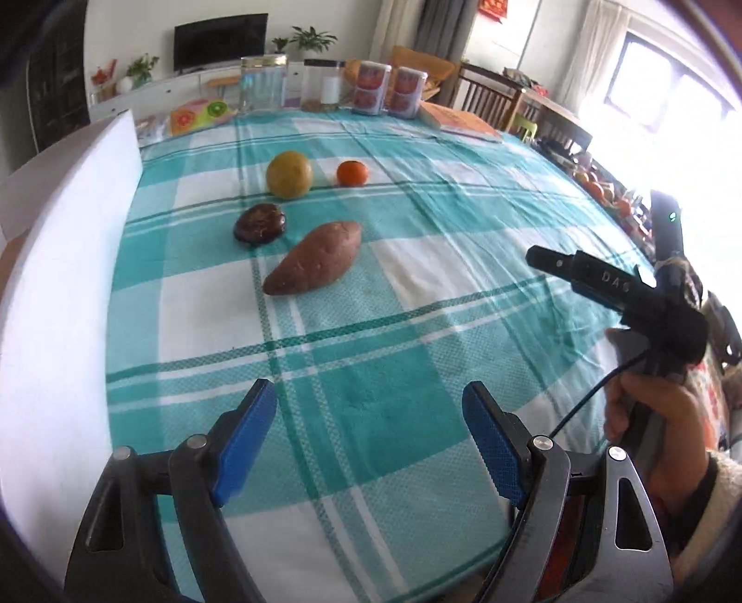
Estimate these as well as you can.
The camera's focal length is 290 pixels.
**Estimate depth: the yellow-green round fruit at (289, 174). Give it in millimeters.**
241 mm

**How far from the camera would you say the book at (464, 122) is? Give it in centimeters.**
55.0 cm

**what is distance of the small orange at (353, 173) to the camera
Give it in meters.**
0.289 m

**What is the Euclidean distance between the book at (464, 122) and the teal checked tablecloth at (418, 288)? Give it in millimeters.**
568 mm

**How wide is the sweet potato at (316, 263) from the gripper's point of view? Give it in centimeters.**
3.6 cm

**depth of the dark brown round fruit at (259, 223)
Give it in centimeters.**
20.8 cm

